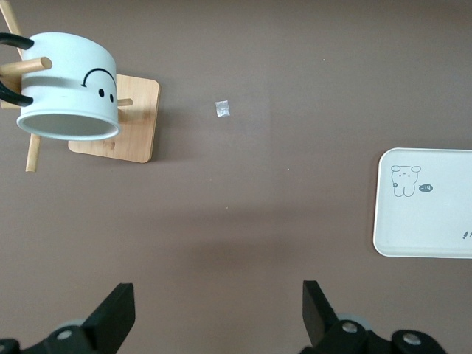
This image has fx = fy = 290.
(1) Find the gripper displacement, left-right and up-down in the camera view, that aligns it with the white cup.
Solution: 0.153m left / 0.128m up
(2) What move do the gripper fingers need, in their own frame, to reach the handle at pixel (17,40)?
Solution: 0.192m left / 0.181m up / 0.112m forward
(3) How far forward, along the gripper's axis, is the white cup from the tips of the jaws?
Solution: 0.119m
